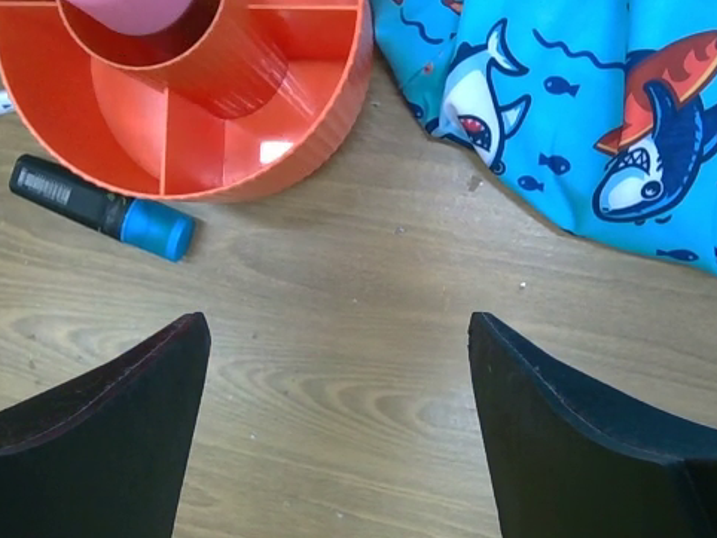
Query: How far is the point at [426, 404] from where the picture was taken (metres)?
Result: The point at [426, 404] sits about 0.317 m away.
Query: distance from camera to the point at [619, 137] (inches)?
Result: 10.2 in.
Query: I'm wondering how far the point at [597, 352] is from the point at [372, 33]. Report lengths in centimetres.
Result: My estimate is 19.7 cm.
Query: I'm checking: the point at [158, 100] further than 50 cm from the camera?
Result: Nope
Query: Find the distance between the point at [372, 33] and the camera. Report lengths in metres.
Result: I'd estimate 0.254 m.
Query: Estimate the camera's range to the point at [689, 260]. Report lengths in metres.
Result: The camera is 0.272 m from the point at [689, 260].
